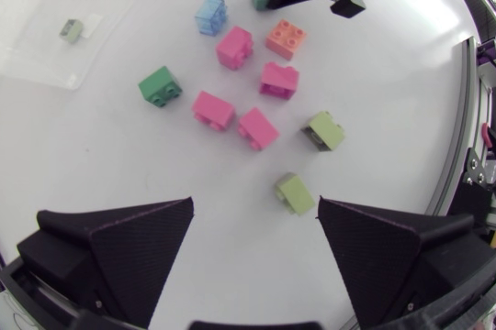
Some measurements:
**If this image were projected onto a thin screen and watched from behind the screen, would the pink brick at (x=256, y=129) appear to the left or right of the green brick at (x=160, y=88)?
[A] left
[B] right**
[A]

**Treating the picture as a map oriented with south at the top, which is further south: the lime-green plastic brick at (x=293, y=193) or the green brick at (x=160, y=88)?
[A] the lime-green plastic brick
[B] the green brick**
[B]

**Someone faces the lens and wants the green brick at (x=160, y=88). Starting from the lime-green plastic brick at (x=293, y=193), which way should they reach, their right or left?
[A] left
[B] right**
[B]

